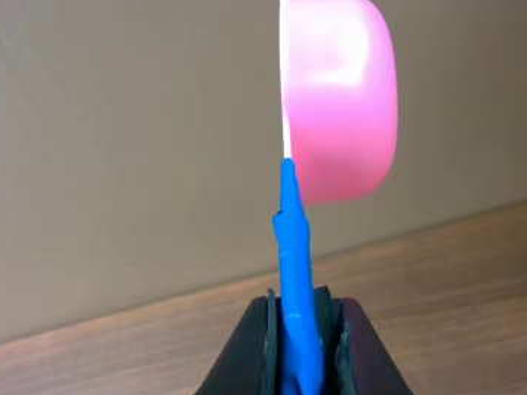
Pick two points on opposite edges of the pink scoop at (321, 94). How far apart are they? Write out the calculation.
Real span ~ 3.1 cm
Endpoints: (282, 94), (395, 94)
Span in the image = 395 - 282 = 113 px
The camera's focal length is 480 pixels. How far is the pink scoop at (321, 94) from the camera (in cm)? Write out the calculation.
Depth = focal length * real span / span in the image = 480 * 3.1 / 113 = 13.2 cm
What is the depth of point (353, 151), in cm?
13.2
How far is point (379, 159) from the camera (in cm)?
13.4
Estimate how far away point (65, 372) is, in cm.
60.0
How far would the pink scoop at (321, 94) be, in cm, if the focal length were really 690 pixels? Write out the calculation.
Depth = focal length * real span / span in the image = 690 * 3.1 / 113 = 18.9 cm
